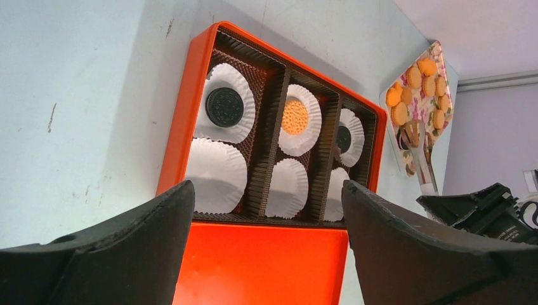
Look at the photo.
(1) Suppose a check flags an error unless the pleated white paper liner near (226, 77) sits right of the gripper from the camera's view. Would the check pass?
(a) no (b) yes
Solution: (a) no
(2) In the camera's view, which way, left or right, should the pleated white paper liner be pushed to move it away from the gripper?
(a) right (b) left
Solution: (b) left
